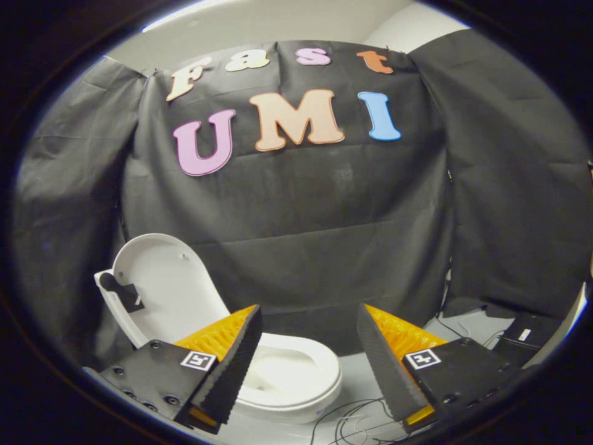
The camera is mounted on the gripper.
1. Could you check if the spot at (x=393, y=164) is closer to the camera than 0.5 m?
nope
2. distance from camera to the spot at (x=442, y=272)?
0.803 m
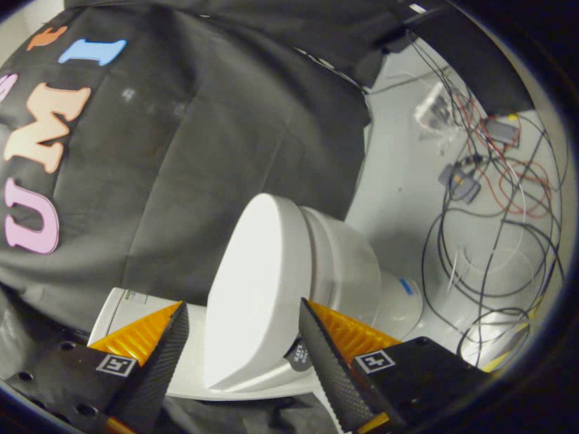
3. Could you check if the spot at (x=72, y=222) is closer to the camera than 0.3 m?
nope
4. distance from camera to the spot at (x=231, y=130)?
0.702 m
